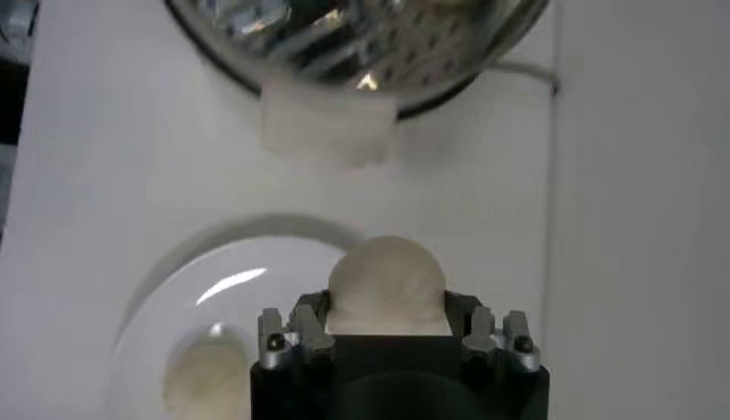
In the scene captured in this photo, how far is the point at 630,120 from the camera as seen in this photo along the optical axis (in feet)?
1.287

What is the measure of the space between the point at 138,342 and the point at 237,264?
5.01 inches

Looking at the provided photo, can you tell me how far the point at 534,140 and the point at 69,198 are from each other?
584 mm

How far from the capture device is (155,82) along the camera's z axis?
424mm

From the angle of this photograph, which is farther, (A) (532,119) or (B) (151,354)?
(A) (532,119)

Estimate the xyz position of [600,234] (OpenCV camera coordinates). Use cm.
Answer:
(25.9, 2.6, 41.6)

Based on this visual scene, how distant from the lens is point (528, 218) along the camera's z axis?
1.726 feet

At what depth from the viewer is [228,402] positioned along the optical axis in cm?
41.5

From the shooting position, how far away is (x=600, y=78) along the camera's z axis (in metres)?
0.437

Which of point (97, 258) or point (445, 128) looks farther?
point (445, 128)

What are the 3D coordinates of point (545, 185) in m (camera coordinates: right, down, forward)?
(0.246, -0.036, 0.518)

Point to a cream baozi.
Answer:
[384,285]

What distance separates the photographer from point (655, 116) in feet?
1.198

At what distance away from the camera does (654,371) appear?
342 millimetres

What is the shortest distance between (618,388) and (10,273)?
63.1 centimetres

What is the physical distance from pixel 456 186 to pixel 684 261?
0.253 metres

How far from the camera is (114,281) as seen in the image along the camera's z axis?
401 mm

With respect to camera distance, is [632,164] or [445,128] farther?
[445,128]
